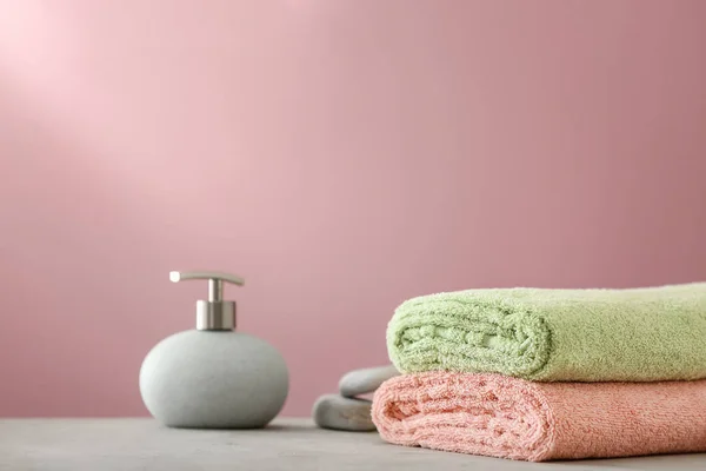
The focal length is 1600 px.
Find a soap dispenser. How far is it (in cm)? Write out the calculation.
Location: (213, 369)
Edges: (178, 272), (235, 428)
Size in pixels = sqrt((235 - 178)**2 + (428 - 272)**2) = 166 px
Physical size ~ 12.8 cm
Distance = focal length * physical size / size in pixels = 1600 * 12.8 / 166 = 123.4 cm
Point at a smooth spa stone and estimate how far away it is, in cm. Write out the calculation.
Location: (342, 413)
Edges: (313, 409), (372, 419)
Size in pixels = sqrt((372 - 313)**2 + (419 - 409)**2) = 60 px
Physical size ~ 4.7 cm
Distance = focal length * physical size / size in pixels = 1600 * 4.7 / 60 = 125.3 cm
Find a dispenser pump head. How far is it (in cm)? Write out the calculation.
Location: (214, 303)
Edges: (199, 272), (227, 330)
Size in pixels = sqrt((227 - 199)**2 + (330 - 272)**2) = 64 px
Physical size ~ 5.1 cm
Distance = focal length * physical size / size in pixels = 1600 * 5.1 / 64 = 127.5 cm
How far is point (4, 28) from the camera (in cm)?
166.1
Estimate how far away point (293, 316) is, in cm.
167.0
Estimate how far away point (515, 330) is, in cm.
104.6
